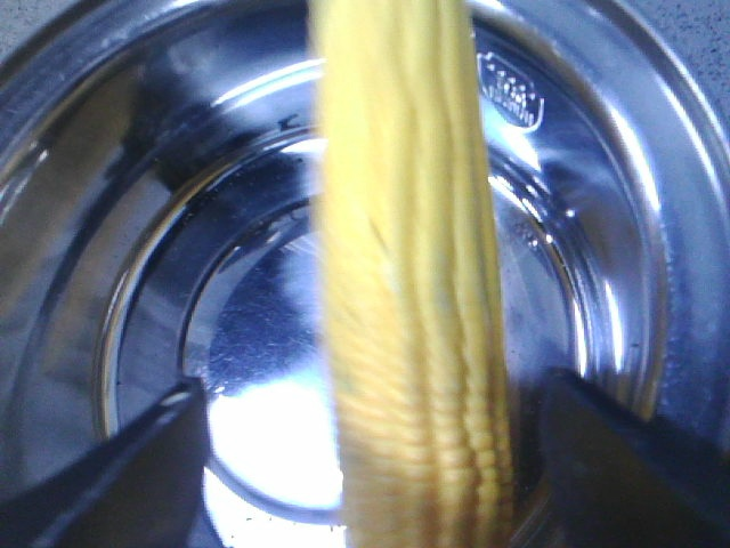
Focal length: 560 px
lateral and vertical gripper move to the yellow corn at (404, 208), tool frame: right 6 mm, then up 42 mm
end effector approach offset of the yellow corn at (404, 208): 9 mm
